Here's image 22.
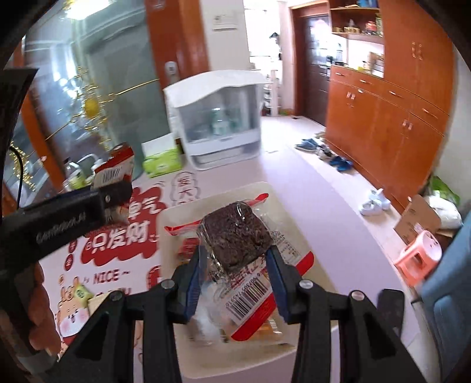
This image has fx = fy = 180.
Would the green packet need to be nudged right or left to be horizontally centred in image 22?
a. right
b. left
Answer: a. right
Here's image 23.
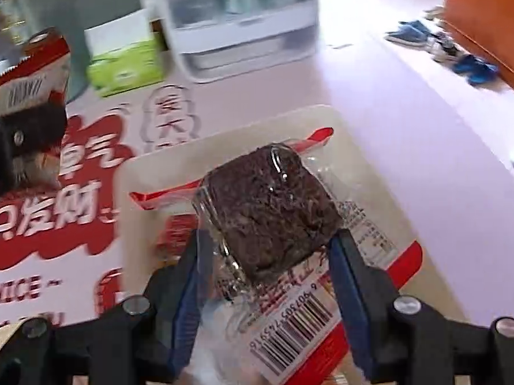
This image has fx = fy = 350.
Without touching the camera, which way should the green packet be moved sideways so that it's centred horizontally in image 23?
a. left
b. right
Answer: b. right
